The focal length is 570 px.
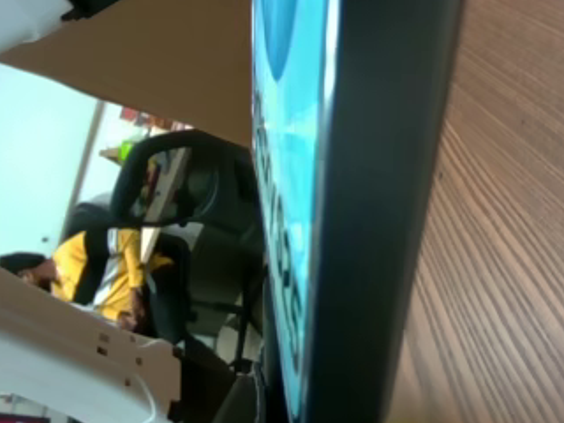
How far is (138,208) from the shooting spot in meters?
2.008

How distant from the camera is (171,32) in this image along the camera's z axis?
758mm

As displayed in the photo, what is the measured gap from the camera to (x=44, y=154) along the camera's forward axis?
217.5 centimetres

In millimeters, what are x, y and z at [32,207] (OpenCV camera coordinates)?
(-973, -18, 2234)

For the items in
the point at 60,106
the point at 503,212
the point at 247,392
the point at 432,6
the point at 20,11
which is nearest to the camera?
the point at 432,6

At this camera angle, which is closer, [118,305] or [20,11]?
[20,11]

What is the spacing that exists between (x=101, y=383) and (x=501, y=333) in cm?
24.7

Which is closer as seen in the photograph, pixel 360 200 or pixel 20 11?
pixel 360 200

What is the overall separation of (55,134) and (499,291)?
2093 mm

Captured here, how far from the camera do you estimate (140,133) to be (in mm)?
2204

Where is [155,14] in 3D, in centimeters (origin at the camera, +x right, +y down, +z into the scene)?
(-16.4, -25.7, 73.9)

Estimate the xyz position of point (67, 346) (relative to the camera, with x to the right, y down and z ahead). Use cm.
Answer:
(-13.2, 8.3, 35.5)

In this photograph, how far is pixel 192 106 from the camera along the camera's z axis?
83.2 cm

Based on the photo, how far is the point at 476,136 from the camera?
0.403 m

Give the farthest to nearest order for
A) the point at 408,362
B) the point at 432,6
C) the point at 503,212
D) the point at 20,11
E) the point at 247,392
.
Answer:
1. the point at 408,362
2. the point at 503,212
3. the point at 20,11
4. the point at 247,392
5. the point at 432,6

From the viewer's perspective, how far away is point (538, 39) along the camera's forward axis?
366 millimetres

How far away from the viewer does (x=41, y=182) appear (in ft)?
7.246

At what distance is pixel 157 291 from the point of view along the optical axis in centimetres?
221.4

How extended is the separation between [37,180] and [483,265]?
2.130 meters

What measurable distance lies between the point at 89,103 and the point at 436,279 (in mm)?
1995

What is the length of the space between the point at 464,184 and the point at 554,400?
0.160 meters

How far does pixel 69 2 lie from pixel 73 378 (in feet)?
0.788

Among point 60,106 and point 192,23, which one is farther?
point 60,106
